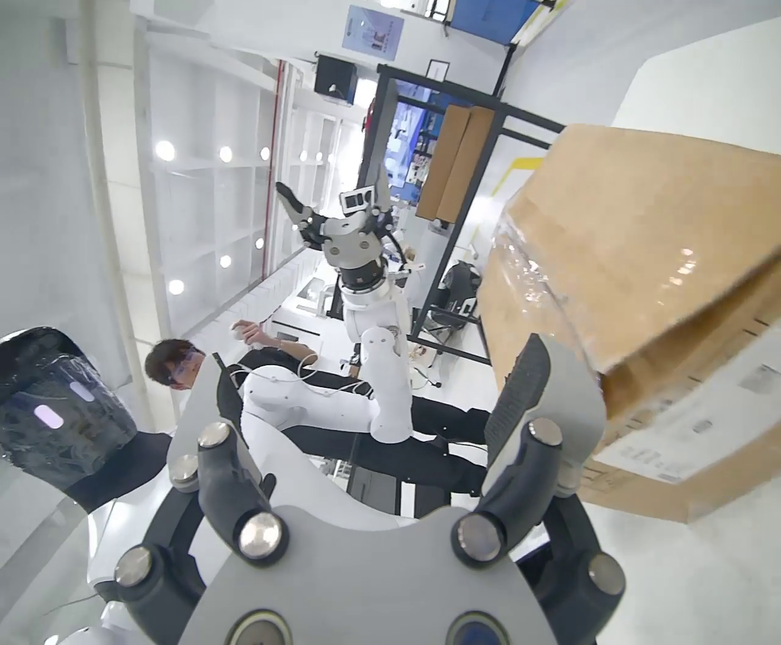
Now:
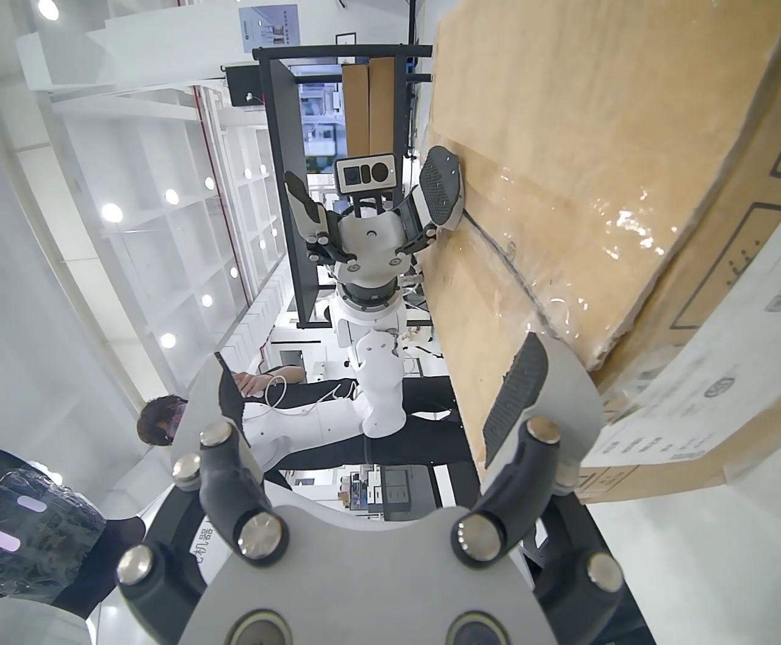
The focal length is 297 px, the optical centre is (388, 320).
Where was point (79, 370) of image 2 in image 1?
[85, 286]
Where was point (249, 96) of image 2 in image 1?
[332, 88]
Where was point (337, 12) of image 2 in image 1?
[438, 39]
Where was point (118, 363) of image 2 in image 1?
[123, 291]
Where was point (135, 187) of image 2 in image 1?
[196, 134]
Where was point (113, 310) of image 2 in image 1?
[137, 241]
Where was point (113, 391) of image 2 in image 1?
[109, 316]
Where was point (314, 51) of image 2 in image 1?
[429, 83]
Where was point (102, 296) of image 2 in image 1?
[131, 224]
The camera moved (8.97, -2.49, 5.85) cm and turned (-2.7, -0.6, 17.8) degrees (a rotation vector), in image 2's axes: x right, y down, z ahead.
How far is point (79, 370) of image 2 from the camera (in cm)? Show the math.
Match in image 1: (85, 286)
Lens distortion: too large to triangulate
Estimated depth ≈ 313.1 cm
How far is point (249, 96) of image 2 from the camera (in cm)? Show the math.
Match in image 1: (332, 88)
Lens distortion: too large to triangulate
Estimated depth ≈ 338.8 cm
